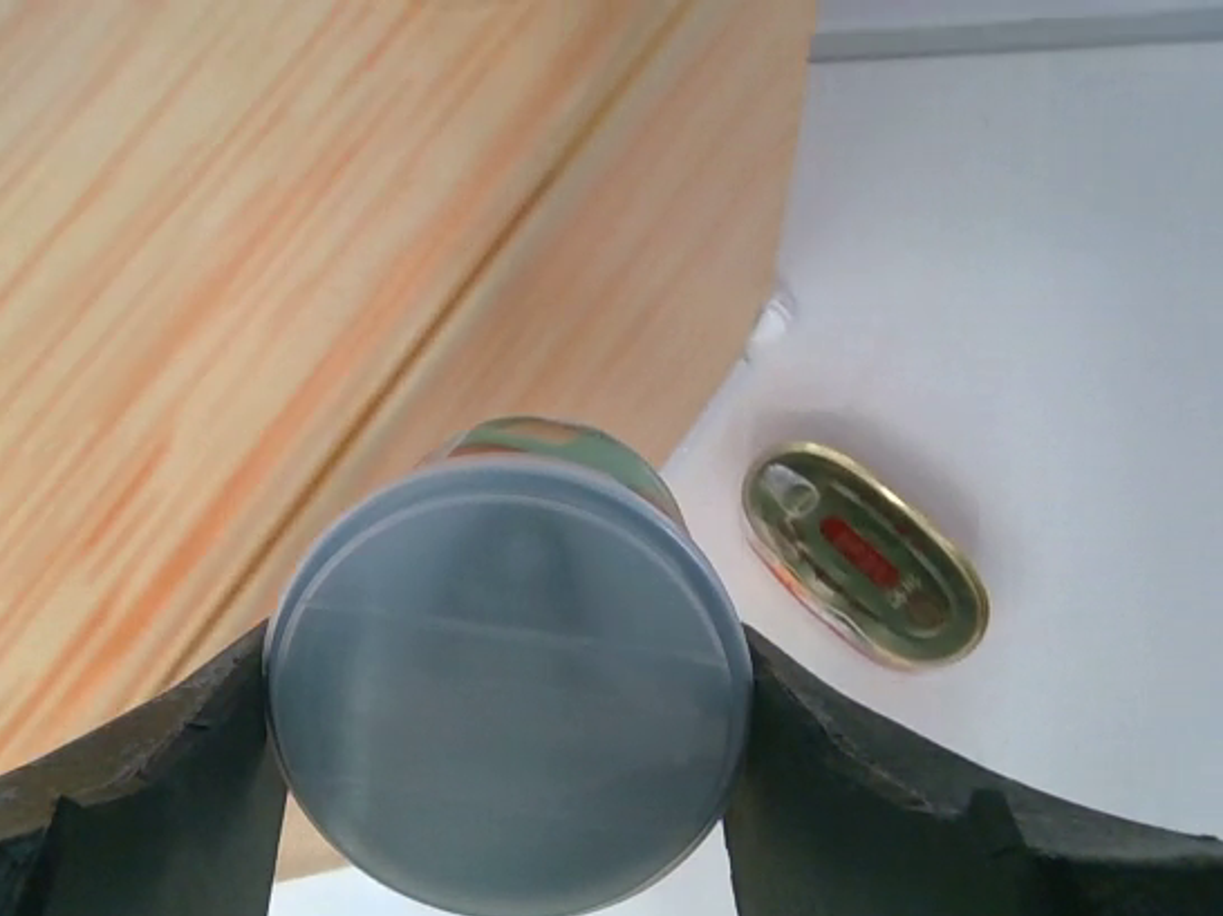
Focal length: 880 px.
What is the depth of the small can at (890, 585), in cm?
45.6
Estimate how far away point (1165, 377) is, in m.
0.497
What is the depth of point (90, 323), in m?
0.266
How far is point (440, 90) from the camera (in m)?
0.264
